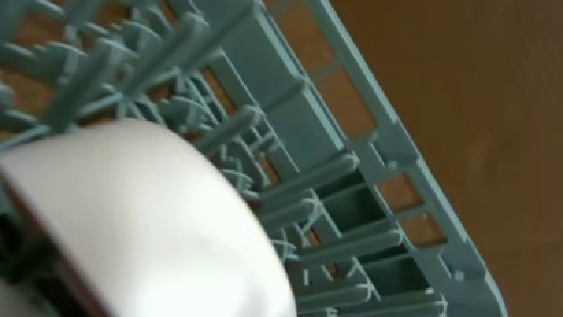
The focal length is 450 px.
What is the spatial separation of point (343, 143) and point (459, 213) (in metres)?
0.228

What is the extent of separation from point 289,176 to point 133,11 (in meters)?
0.154

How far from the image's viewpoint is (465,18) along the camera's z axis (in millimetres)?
415

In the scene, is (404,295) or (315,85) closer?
(315,85)

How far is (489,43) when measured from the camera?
41.2cm

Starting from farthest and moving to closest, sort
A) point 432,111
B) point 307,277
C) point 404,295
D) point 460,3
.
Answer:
point 432,111 > point 460,3 > point 404,295 > point 307,277

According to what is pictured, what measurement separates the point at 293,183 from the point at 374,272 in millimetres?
99

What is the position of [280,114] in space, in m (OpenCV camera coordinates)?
(-0.002, -0.031, 0.319)

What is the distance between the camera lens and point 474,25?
41.3cm

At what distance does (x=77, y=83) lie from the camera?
7.13 inches

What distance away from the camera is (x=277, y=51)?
0.307 metres

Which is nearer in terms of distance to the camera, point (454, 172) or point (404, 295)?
point (404, 295)

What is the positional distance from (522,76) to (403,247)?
0.199 metres

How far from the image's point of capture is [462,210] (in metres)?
0.474

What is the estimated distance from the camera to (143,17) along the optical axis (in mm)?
290

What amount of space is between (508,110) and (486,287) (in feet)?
0.603

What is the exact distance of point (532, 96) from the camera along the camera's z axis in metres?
0.409

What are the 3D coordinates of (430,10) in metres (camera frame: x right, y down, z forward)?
(0.135, -0.134, 0.427)

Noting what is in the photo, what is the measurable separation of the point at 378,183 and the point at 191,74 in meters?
0.150

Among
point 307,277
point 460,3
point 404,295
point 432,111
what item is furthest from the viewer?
point 432,111

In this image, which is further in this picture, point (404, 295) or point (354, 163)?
point (404, 295)

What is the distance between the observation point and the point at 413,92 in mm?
460

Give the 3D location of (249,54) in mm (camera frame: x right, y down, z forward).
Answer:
(-23, -72, 313)
